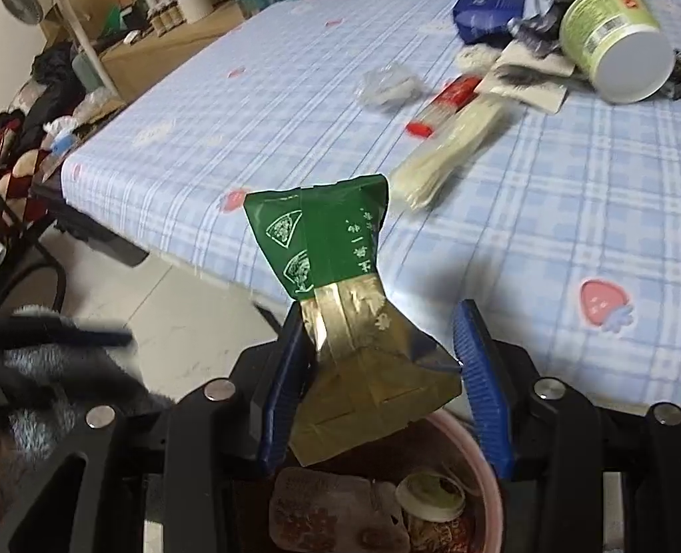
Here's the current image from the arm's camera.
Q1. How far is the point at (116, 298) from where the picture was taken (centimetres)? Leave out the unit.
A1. 108.0

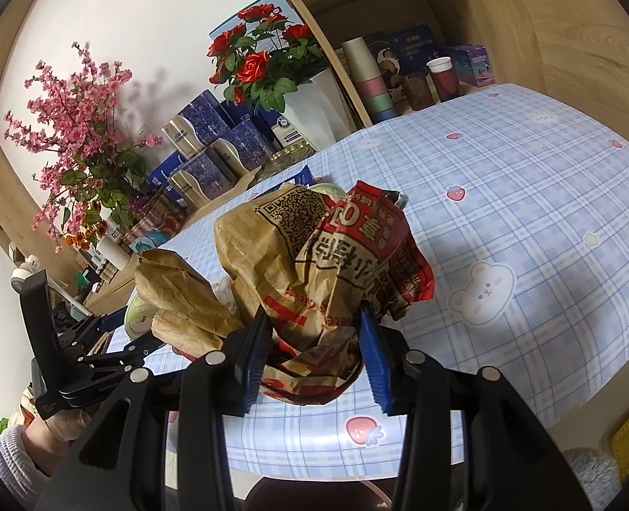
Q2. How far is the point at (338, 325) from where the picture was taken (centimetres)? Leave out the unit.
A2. 10.4

